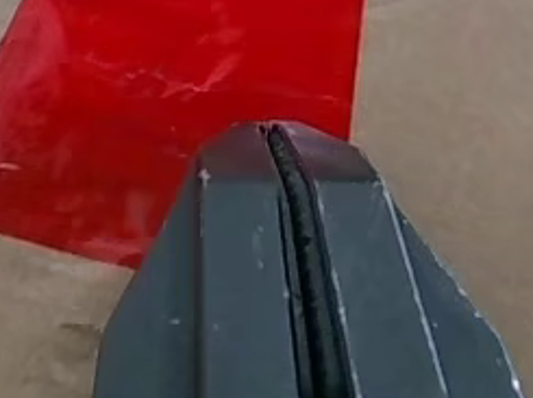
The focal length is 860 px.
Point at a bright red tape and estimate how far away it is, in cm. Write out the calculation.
Position in the image: (170, 27)
Opposite edges: (6, 39), (348, 130)
Span in the image = √((348 − 6)² + (130 − 39)²) = 354 px
True span ≈ 4.8 cm
Distance from the camera = focal length × true span ÷ span in the image = 860 × 4.8 ÷ 354 = 11.7 cm
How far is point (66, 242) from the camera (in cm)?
9.8
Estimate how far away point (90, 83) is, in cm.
11.1
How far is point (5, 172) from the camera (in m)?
0.104
